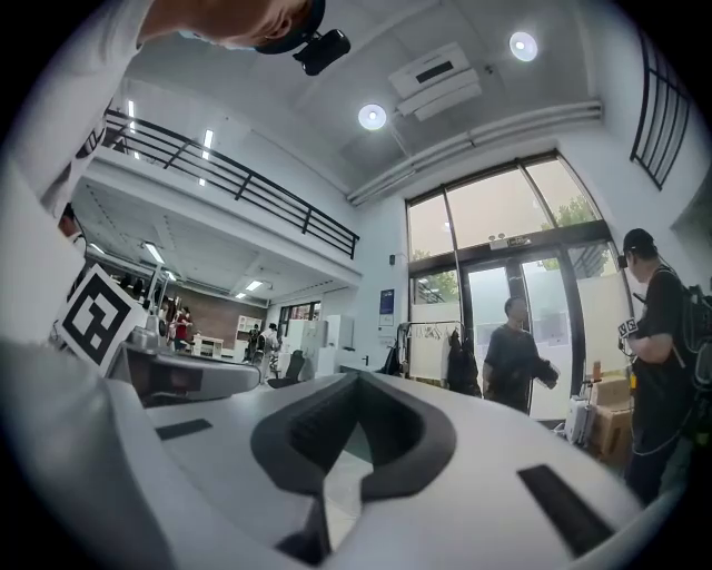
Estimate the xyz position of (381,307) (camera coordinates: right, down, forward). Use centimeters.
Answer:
(41.3, 38.1, 311.9)

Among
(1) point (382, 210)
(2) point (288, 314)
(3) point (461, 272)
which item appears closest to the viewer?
(3) point (461, 272)

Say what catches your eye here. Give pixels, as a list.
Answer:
- glass doors (491, 300)

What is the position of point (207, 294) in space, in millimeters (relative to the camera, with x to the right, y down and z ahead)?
(-5404, 244, 4788)

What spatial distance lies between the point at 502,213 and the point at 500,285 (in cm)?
130.7

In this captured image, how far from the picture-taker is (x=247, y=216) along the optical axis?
6.678 feet

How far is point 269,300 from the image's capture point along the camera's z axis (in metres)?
6.44

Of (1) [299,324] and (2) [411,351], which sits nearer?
(2) [411,351]

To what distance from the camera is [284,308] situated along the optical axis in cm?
607.2

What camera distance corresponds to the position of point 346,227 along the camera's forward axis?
3867 millimetres

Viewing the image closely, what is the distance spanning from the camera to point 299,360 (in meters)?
3.46

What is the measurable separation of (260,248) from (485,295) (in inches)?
137.50

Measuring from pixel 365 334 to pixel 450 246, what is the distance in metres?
2.29

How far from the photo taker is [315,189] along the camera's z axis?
11.291 ft

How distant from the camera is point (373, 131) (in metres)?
3.01

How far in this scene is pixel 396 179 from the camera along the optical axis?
3.35 metres

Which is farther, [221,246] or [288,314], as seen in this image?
[288,314]

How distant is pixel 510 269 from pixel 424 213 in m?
2.12
